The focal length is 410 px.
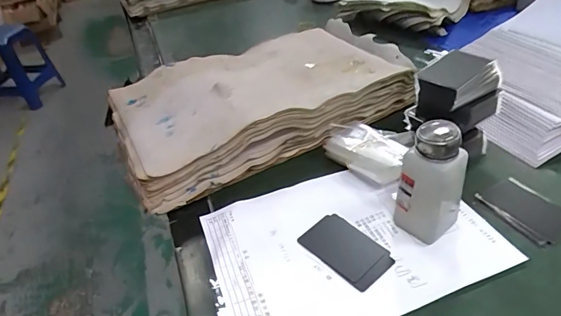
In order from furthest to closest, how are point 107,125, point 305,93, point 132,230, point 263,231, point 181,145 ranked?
1. point 107,125
2. point 132,230
3. point 305,93
4. point 181,145
5. point 263,231

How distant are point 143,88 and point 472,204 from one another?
48.8 centimetres

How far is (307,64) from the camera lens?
2.157ft

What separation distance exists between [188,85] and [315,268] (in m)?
0.344

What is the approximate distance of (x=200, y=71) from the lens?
0.633m

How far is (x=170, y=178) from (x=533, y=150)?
0.462 m

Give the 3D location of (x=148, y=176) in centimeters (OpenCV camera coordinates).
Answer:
(-15.6, 2.2, 48.2)

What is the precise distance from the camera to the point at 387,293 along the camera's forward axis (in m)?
0.395

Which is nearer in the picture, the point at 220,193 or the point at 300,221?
the point at 300,221

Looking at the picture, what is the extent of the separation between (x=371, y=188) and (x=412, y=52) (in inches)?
17.69

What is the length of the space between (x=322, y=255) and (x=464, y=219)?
0.165m

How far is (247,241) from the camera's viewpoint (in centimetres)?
45.4

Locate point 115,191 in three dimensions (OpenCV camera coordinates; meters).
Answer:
(-0.684, 0.139, 1.689)

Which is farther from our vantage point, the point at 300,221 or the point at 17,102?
the point at 17,102

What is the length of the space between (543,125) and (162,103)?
0.526m

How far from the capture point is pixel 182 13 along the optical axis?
1.129 metres

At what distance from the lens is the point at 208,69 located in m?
0.638

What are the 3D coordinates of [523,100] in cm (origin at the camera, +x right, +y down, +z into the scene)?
(33.8, -7.9, 56.4)

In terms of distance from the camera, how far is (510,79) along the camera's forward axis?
1.979 ft

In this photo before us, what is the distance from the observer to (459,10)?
933 mm

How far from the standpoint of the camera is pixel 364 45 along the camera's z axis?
2.332 feet

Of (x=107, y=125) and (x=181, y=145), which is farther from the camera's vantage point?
(x=107, y=125)

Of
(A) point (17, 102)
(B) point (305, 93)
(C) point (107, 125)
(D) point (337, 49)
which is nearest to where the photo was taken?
(B) point (305, 93)
